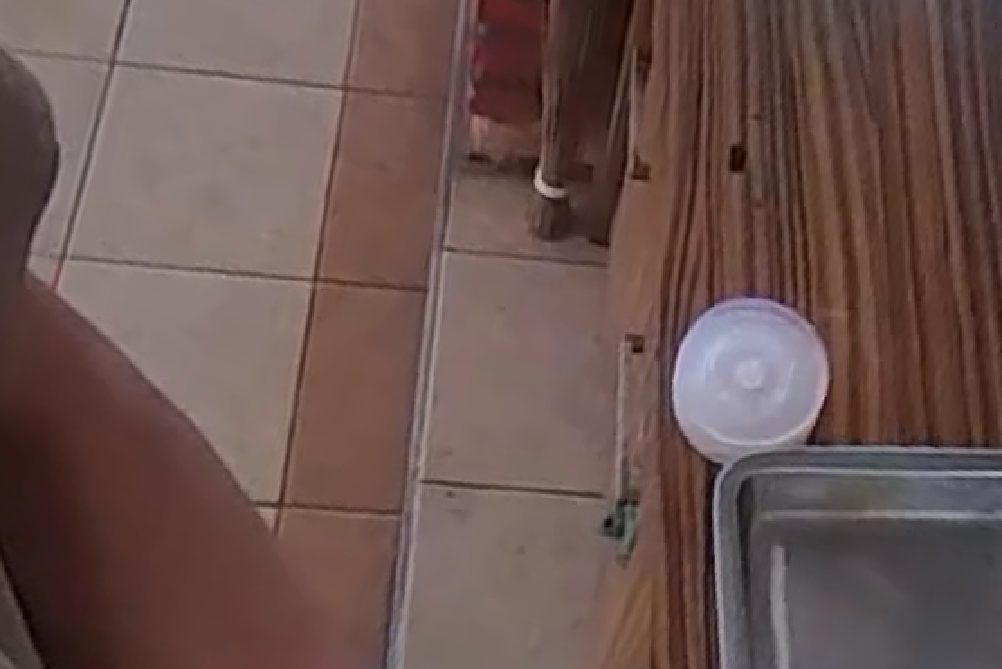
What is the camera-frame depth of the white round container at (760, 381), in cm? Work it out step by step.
Edges: (730, 298), (730, 463)
Actual size across the line of sight ≈ 10.4 cm
Size in pixels = 463 − 298 = 165 px
Focal length ≈ 1350 px
Distance from the camera = focal length × actual size / size in pixels = 1350 × 10.4 / 165 = 85.1 cm
